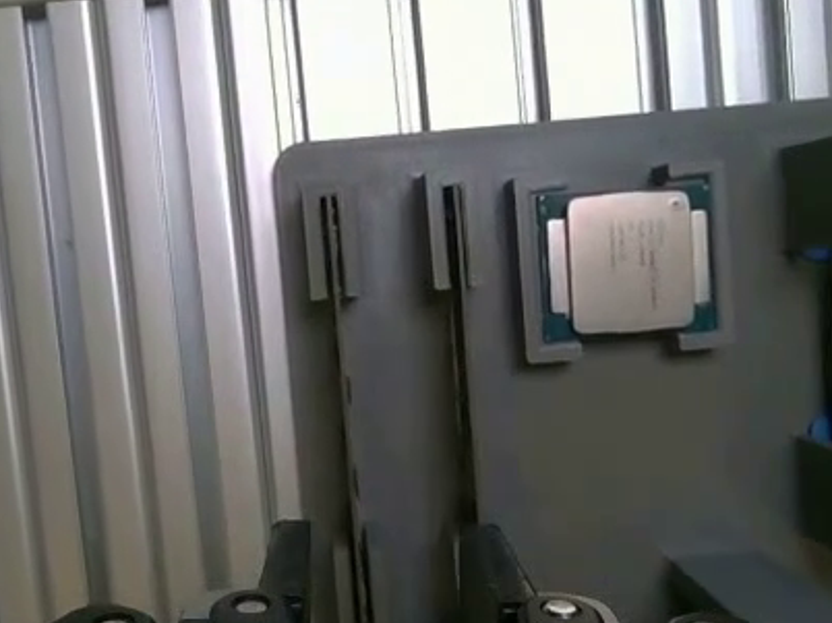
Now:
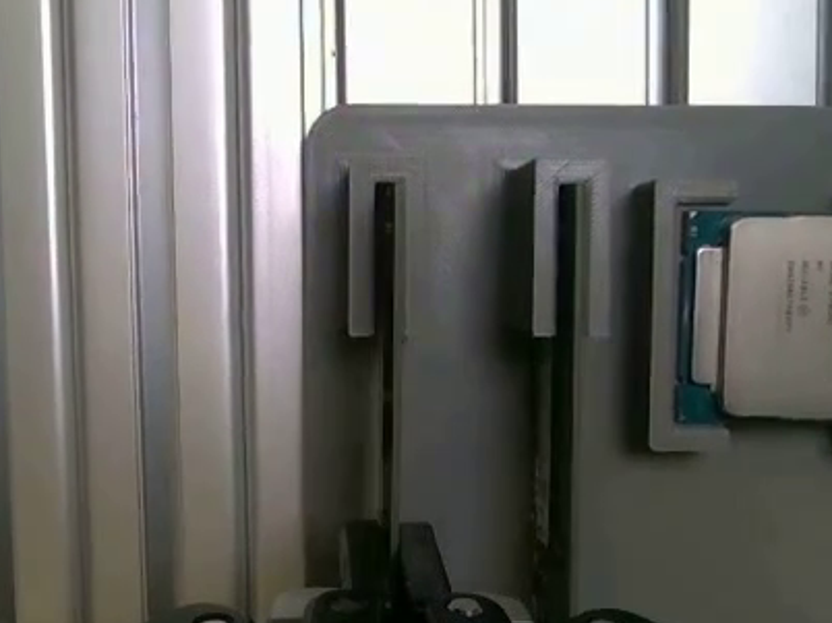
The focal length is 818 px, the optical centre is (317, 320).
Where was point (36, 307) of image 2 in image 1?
[103, 297]
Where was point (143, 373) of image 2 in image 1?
[181, 337]
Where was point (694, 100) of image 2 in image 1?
[550, 116]
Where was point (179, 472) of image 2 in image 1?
[211, 405]
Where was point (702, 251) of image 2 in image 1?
[550, 223]
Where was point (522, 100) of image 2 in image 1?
[429, 126]
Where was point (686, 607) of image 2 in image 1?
[569, 470]
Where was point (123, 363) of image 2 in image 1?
[166, 331]
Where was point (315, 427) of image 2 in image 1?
[303, 365]
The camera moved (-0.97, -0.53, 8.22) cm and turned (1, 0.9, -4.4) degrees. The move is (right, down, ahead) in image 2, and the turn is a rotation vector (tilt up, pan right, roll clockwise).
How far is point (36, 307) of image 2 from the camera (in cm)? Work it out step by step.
Same point in image 1: (103, 297)
Lens distortion: small
Corrected for the turn = (103, 297) rotated by (-1, -0.9, 4.4) degrees = (91, 294)
Disparity in x = 91 - 36 = 55 px
Pixels from centre = 91 - 317 = -226 px
Depth = (focal length · move right - pixels from centre · move ahead) / disparity = (818 · (-0.97) - (-226) · 8.22) / 55 = (-793.46 - (-1857.72)) / 55 = 1064.26 / 55 = 19.4 cm
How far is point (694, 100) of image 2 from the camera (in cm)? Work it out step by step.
Same point in image 1: (550, 116)
Lens distortion: small
Corrected for the turn = (550, 116) rotated by (-1, -0.9, 4.4) degrees = (550, 150)
Disparity in x = 550 - 694 = -144 px
Pixels from centre = 550 - 317 = 233 px
Depth = (focal length · move right - pixels from centre · move ahead) / disparity = (818 · (-0.97) - 233 · 8.22) / (-144) = (-793.46 - 1915.26) / (-144) = -2708.72 / (-144) = 18.8 cm
